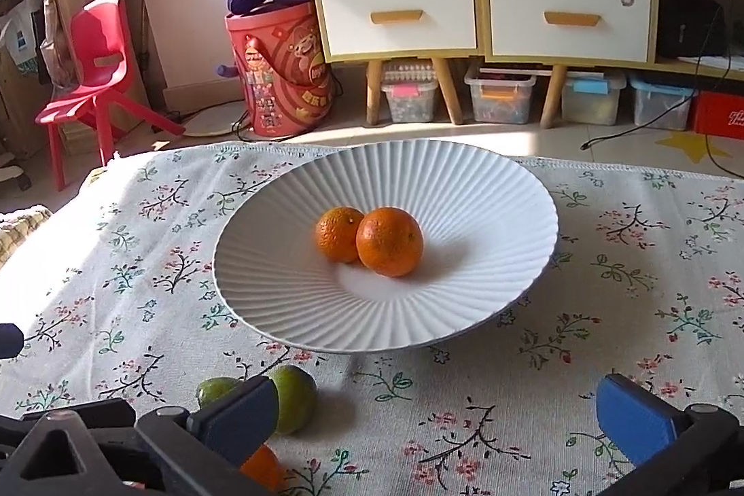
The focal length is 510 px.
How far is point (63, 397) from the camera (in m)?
0.249
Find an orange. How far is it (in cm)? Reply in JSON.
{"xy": [265, 467], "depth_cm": 20.0}
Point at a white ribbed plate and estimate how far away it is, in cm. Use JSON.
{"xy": [278, 236], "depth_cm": 32.4}
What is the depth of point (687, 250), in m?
0.326
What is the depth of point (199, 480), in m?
0.063
